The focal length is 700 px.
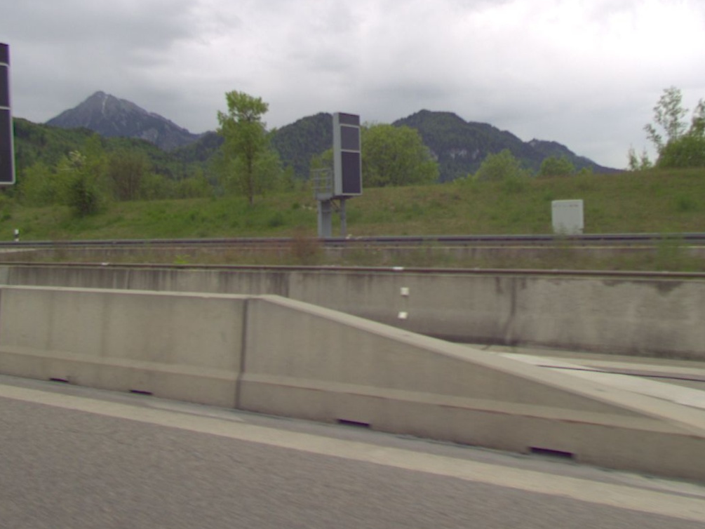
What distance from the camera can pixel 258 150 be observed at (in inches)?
1590

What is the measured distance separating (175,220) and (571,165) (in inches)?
957

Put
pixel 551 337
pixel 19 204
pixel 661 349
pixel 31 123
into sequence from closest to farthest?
1. pixel 661 349
2. pixel 551 337
3. pixel 31 123
4. pixel 19 204

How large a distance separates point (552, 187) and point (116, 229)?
26078 millimetres

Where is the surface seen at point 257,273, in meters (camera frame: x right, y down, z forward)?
(-1.44, 0.13, 10.72)

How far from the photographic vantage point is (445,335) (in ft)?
29.0

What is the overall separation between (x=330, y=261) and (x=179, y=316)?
17.4 ft

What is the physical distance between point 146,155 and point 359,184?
98.0 feet

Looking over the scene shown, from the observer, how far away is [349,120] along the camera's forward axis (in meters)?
28.0

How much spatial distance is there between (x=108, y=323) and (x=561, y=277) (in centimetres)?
500

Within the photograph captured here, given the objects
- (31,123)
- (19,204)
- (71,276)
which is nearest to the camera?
(71,276)

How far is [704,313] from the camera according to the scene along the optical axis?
290 inches

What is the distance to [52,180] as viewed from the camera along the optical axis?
155 feet

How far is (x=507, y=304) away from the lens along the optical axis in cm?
855

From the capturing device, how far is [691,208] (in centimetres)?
2838

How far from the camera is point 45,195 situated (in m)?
56.8

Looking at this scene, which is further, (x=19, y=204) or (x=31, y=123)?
(x=19, y=204)

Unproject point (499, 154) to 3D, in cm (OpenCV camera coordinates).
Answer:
(942, -685, 4416)

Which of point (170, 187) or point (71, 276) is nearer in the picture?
point (71, 276)

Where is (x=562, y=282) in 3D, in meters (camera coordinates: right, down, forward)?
(2.50, 0.20, 8.21)

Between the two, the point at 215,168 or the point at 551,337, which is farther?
the point at 215,168

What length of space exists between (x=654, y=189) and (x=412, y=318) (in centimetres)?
2644

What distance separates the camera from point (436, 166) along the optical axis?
162 ft
